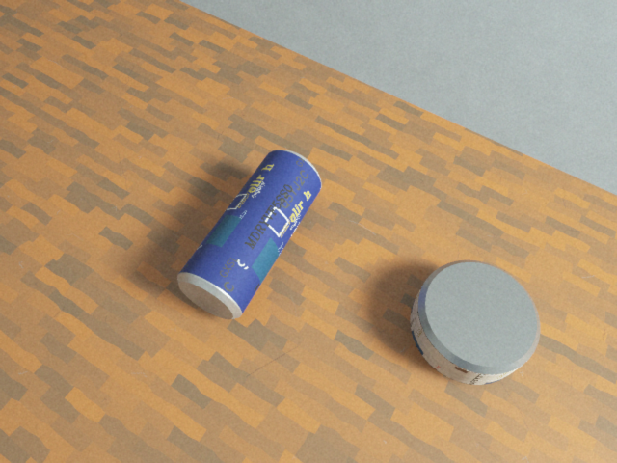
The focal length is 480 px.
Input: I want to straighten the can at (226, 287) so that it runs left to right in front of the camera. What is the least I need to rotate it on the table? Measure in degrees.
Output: 63 degrees
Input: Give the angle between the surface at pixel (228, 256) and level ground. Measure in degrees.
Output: 11 degrees
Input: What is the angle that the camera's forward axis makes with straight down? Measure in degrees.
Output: 32 degrees
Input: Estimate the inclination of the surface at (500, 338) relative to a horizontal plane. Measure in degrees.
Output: 0 degrees
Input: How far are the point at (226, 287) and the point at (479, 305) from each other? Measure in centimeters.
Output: 17.6 centimetres
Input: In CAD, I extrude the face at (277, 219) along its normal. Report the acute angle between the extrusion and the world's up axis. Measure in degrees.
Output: 41 degrees
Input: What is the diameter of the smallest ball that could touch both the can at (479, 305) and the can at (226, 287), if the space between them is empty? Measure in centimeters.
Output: 10.5 centimetres
